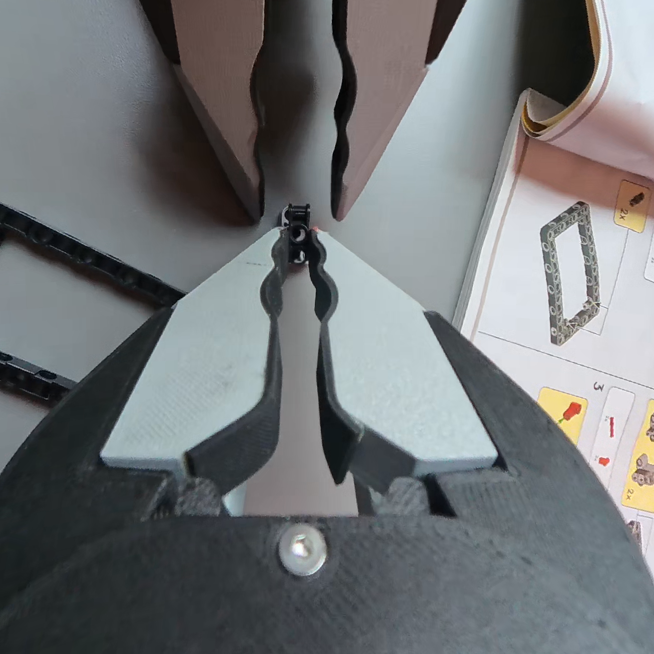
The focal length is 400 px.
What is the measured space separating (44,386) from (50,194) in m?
0.069

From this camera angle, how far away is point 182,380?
0.256 feet

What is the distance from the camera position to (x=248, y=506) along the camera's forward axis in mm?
177

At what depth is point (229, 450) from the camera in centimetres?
7.0

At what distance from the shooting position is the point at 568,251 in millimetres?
202

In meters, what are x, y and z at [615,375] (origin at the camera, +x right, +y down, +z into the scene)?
(0.145, 0.022, 0.221)

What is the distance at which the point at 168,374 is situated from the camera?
79mm

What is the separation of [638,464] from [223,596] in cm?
25.4

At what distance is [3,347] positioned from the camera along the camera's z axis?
0.141m

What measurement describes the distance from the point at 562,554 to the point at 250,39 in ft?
0.412

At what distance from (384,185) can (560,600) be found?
0.155 m

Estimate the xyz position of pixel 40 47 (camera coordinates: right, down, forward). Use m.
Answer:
(-0.105, -0.103, 0.128)

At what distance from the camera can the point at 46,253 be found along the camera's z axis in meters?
0.140

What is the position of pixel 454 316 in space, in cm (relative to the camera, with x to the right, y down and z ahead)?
(5.9, -0.7, 19.6)

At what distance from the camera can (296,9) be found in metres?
0.152

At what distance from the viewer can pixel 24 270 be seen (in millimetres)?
139
